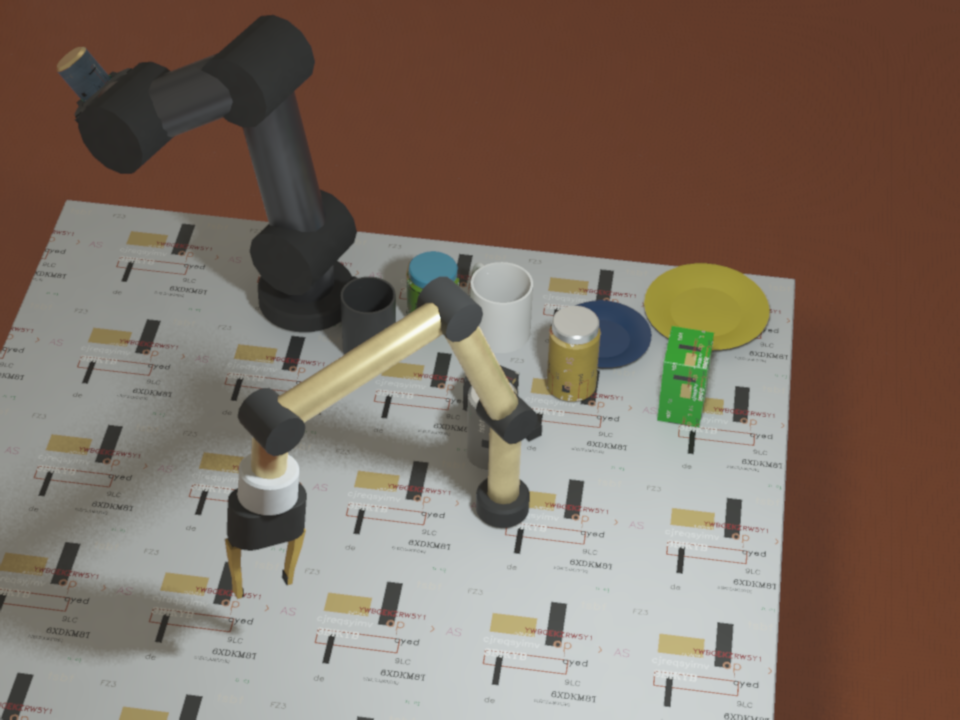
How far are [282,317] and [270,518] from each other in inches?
24.40

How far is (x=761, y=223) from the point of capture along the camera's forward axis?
4458 mm

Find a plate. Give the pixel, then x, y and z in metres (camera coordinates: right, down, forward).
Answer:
[708, 303], at (0.338, -0.083, 3.103)

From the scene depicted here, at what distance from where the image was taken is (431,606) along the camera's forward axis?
2696mm

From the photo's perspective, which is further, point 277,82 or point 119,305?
point 119,305

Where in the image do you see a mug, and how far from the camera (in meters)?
[503, 304], 2.958 meters

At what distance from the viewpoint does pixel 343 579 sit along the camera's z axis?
8.938 feet

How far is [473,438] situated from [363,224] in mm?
1665

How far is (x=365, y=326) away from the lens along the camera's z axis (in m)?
2.945

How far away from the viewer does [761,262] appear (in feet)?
14.339

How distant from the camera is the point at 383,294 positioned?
117.91 inches

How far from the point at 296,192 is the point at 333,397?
1.893 ft

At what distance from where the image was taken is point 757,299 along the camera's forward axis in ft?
10.163

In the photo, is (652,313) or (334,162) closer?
(652,313)

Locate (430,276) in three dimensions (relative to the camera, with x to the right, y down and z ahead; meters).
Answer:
(-0.071, -0.119, 2.992)

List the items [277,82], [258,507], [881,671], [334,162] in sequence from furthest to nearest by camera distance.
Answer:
[334,162], [881,671], [277,82], [258,507]

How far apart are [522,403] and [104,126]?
67.7 cm

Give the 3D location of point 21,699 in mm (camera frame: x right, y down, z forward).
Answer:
(-563, 417, 2580)

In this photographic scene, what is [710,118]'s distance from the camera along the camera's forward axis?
15.448 feet
